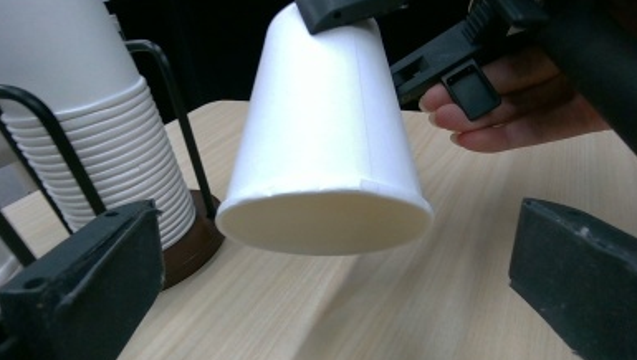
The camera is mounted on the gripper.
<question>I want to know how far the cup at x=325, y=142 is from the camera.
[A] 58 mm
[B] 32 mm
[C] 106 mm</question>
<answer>C</answer>
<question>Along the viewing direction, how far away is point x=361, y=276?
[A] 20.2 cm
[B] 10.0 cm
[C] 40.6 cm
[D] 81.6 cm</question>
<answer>A</answer>
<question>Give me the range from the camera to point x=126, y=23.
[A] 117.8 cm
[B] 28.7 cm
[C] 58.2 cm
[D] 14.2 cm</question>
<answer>A</answer>
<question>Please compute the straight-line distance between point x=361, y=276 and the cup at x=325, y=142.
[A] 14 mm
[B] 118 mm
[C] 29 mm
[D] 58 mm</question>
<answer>B</answer>
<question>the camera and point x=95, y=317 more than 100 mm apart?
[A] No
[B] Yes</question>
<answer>A</answer>
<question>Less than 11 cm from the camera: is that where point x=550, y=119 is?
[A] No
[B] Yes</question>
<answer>A</answer>
